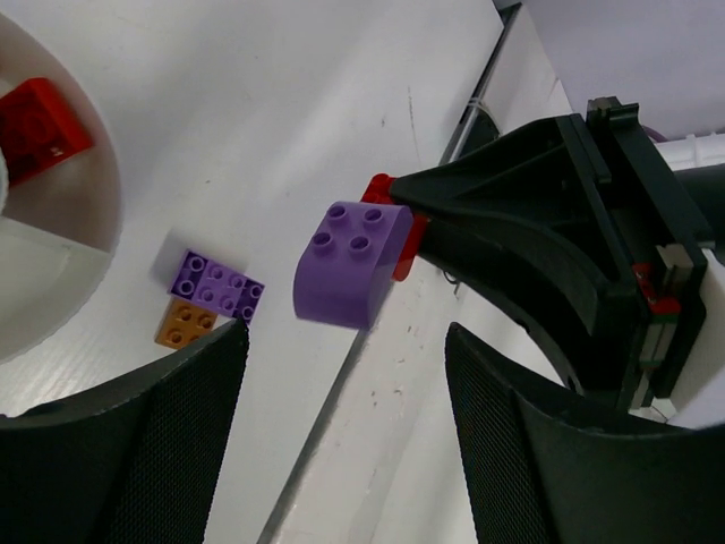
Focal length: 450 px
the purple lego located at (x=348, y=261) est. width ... 3.5 cm
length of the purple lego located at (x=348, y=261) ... 5.1 cm
